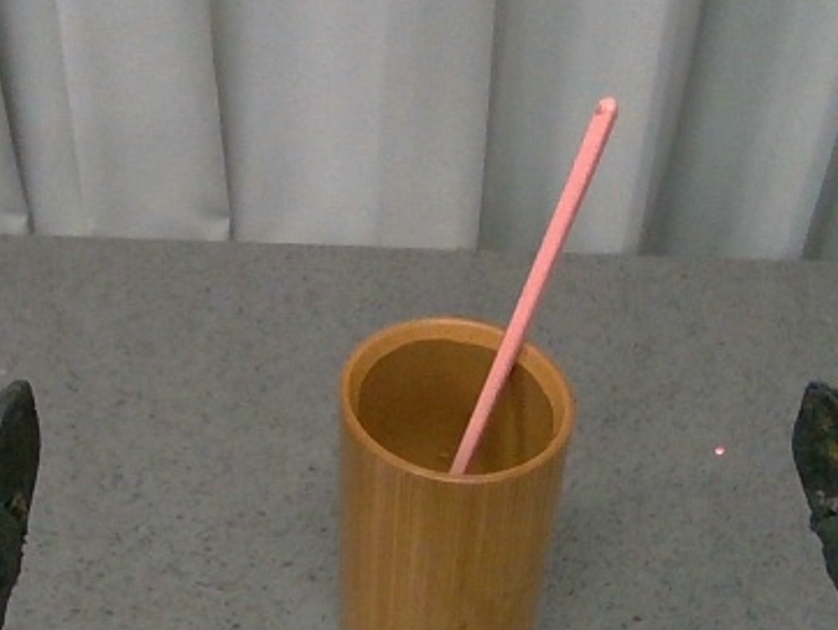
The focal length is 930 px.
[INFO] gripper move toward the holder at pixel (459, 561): right by 4 centimetres / down by 19 centimetres / forward by 13 centimetres
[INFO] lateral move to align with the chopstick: right by 7 centimetres
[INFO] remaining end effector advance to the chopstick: 20 centimetres
